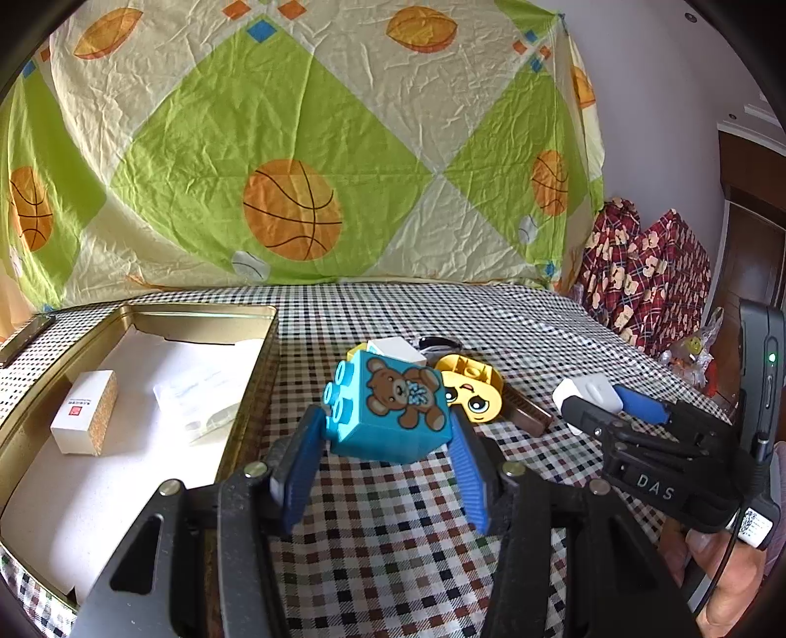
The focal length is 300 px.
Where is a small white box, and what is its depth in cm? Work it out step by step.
Location: (399, 348)
Endpoints: (370, 340), (422, 354)
Apparent size = sqrt((422 - 370)**2 + (354 - 340)**2) = 54 px
Real size ~ 4.2 cm
Depth = focal length * real size / apparent size = 300 * 4.2 / 54 = 23.3 cm
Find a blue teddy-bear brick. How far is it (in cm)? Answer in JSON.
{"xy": [388, 406], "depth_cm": 9.9}
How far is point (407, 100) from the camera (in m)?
0.38
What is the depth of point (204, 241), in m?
0.38
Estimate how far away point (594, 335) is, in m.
0.45
